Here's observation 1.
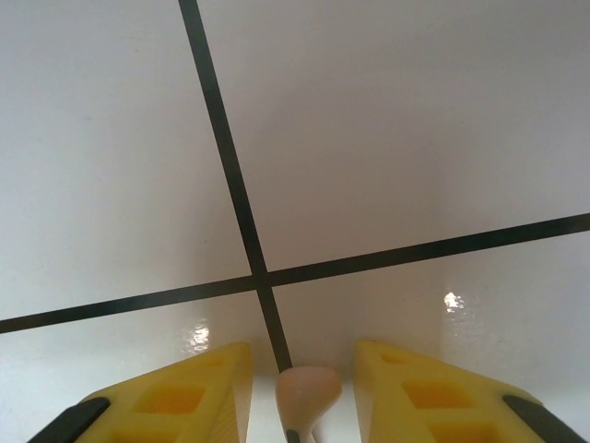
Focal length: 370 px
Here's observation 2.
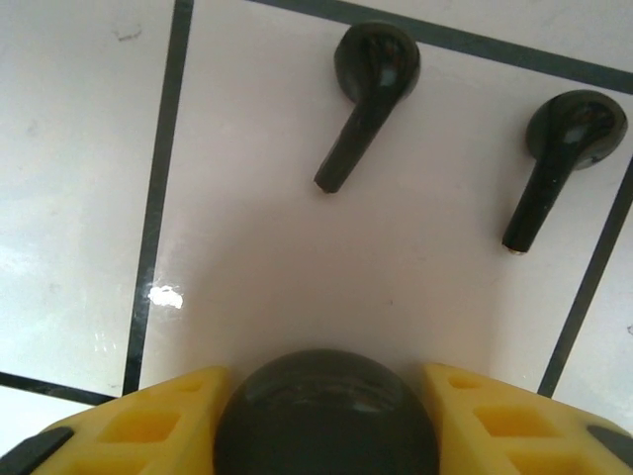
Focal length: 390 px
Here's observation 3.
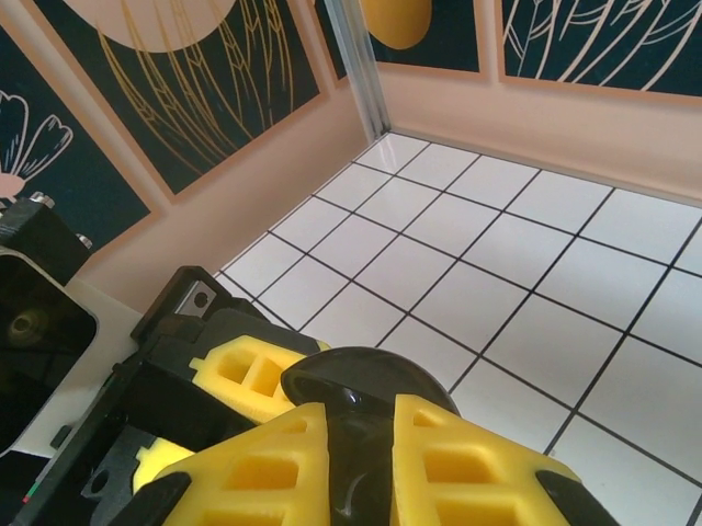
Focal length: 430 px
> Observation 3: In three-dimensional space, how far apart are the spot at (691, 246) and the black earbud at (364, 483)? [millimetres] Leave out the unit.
526
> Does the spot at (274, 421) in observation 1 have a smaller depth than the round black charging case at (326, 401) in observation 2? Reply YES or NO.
NO
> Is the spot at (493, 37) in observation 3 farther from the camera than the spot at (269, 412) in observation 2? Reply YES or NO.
YES
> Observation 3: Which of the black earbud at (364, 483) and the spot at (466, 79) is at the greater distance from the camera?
spot at (466, 79)
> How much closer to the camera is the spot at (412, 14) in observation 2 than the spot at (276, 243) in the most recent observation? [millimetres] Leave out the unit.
605
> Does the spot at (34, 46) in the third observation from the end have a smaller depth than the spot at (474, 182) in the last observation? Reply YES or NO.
YES
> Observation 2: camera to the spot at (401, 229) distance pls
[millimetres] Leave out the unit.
86
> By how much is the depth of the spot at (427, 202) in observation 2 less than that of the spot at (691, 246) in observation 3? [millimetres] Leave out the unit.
377
